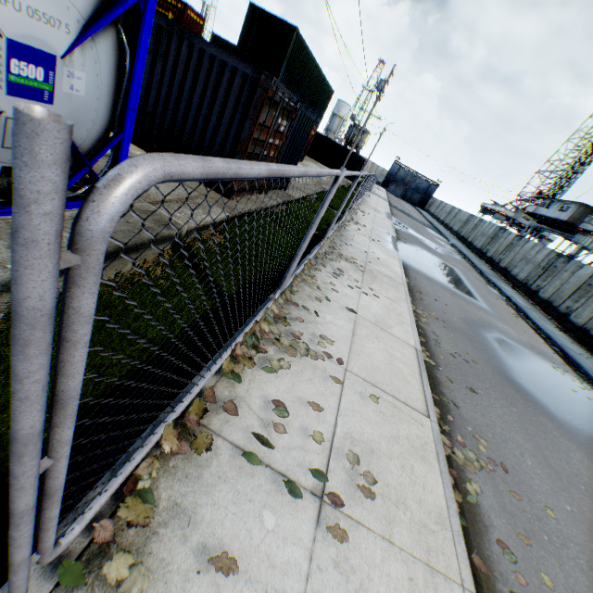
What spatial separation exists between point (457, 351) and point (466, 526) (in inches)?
183

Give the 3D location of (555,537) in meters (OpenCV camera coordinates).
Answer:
(3.19, 2.97, 3.65)

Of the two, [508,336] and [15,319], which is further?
[508,336]

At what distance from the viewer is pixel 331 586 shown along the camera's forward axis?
204cm

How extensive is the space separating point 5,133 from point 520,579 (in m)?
7.01

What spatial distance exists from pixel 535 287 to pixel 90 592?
25755 millimetres

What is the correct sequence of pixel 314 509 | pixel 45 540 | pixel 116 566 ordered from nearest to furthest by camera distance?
pixel 45 540, pixel 116 566, pixel 314 509

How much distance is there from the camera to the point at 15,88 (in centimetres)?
300

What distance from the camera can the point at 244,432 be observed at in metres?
2.68

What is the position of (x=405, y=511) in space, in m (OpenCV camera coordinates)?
(1.02, 2.01, 2.77)

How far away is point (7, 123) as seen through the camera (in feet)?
10.2

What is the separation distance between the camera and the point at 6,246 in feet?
10.5

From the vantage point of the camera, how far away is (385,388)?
13.9 feet

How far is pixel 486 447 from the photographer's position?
4.55 meters

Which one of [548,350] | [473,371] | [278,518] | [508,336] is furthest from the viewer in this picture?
[548,350]

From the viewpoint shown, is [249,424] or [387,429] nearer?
[249,424]

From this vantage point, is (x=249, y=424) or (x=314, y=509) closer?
(x=314, y=509)

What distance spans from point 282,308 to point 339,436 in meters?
2.07

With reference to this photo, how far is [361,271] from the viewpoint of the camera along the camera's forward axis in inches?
317

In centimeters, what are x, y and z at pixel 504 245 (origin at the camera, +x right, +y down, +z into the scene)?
(1912, -473, 2725)

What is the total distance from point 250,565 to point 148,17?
19.5 feet

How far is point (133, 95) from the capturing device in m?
4.25

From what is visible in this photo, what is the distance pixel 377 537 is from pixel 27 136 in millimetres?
3191
